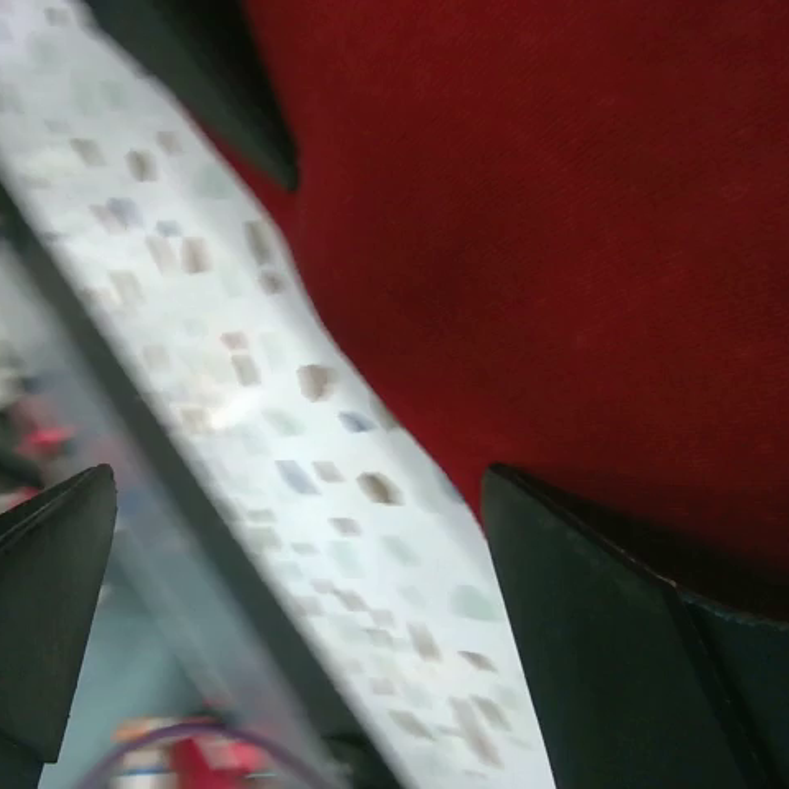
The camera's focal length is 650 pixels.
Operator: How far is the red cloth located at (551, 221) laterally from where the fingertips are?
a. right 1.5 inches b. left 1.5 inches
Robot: a
